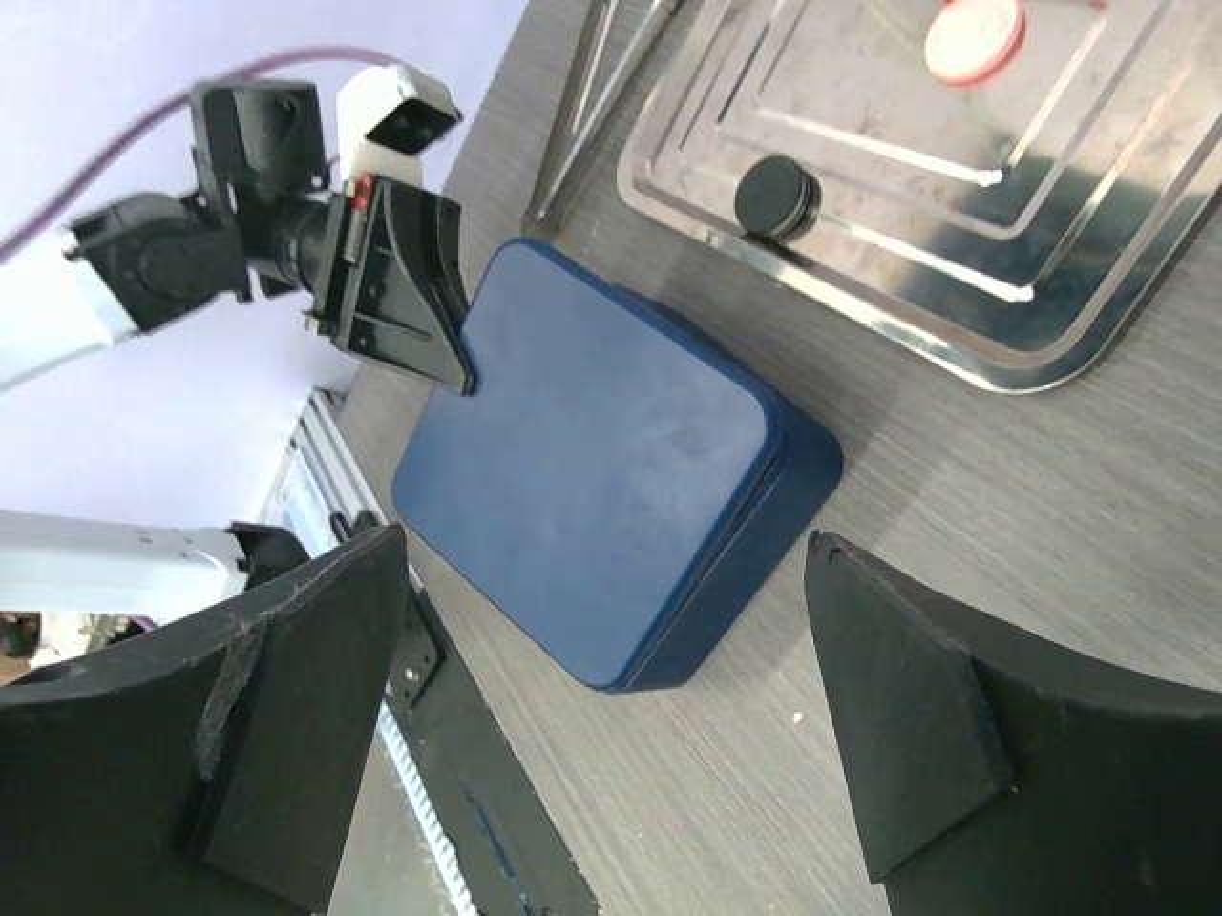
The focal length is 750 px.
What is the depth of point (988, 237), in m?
0.354
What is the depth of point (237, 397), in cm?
82.2
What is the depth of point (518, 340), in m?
0.392
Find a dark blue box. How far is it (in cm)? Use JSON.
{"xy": [621, 485], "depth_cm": 36.3}
